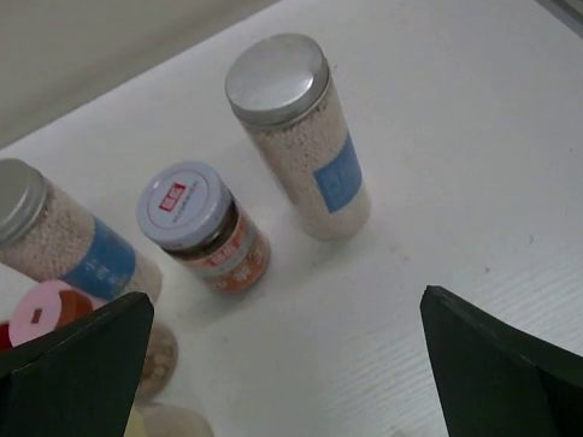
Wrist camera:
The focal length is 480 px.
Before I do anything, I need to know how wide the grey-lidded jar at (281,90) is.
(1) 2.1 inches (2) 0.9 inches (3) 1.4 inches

(1) 2.1 inches

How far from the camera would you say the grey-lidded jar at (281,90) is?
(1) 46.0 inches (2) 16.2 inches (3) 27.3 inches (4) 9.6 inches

(4) 9.6 inches

